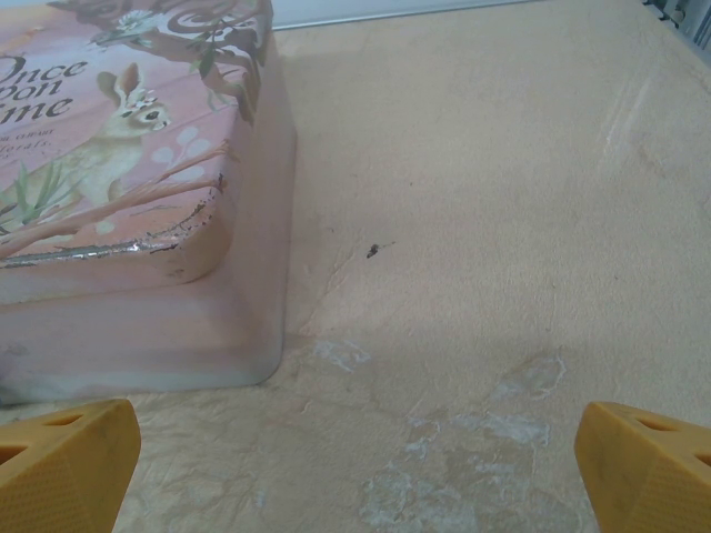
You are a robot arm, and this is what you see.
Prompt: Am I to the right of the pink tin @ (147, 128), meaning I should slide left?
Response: Yes.

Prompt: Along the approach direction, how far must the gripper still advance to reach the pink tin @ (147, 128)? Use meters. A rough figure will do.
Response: 0.07 meters.

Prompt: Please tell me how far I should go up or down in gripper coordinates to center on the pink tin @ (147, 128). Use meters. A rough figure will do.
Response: Up: 0.05 meters.

